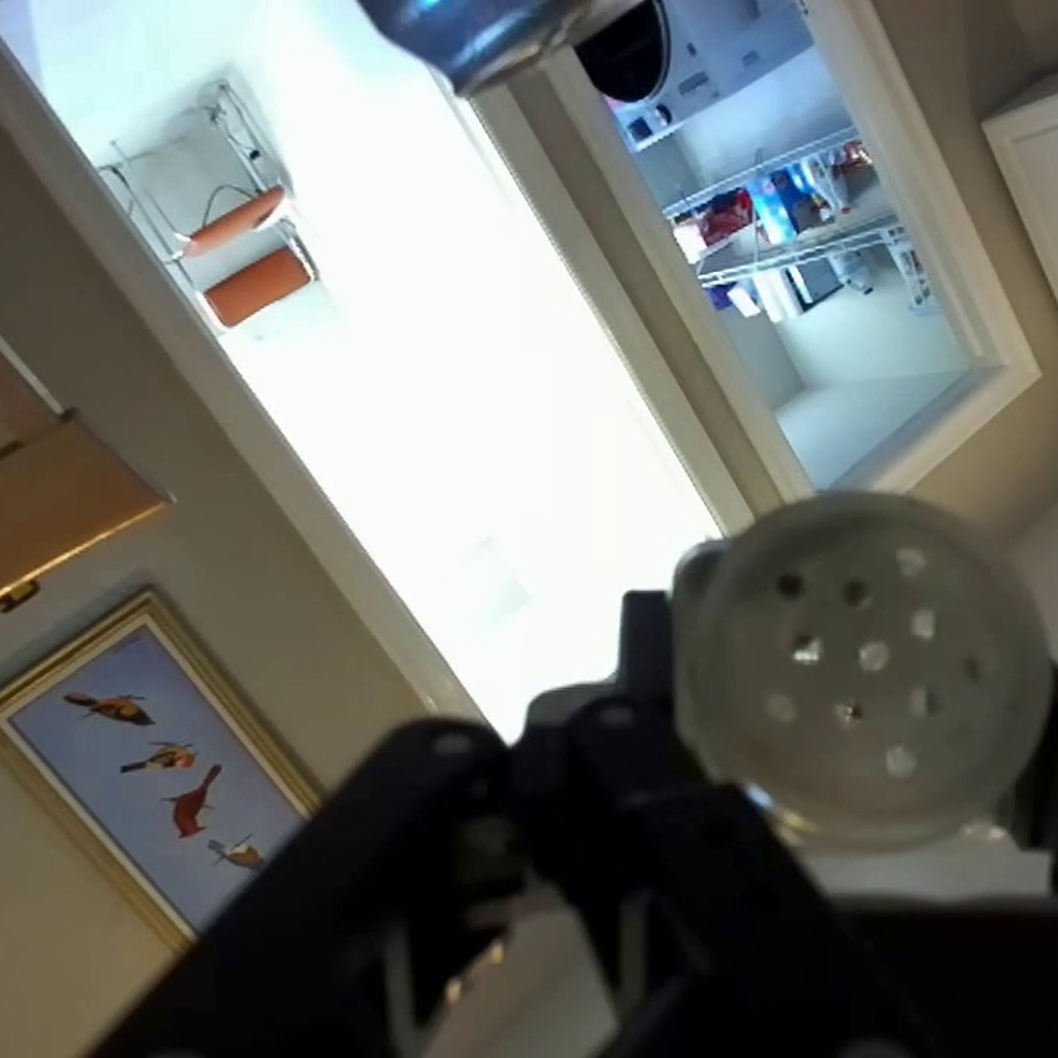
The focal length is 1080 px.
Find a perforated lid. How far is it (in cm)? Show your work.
Position in the image: (867, 670)
Edges: (730, 545), (999, 796)
Size in the image = √((999 − 730)² + (796 − 545)²) = 368 px
Physical size ≈ 4.5 cm
Distance = focal length × physical size / size in the image = 1080 × 4.5 / 368 = 13.2 cm
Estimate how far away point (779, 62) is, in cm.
341.4
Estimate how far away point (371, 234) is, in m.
3.177
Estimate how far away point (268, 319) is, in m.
3.331
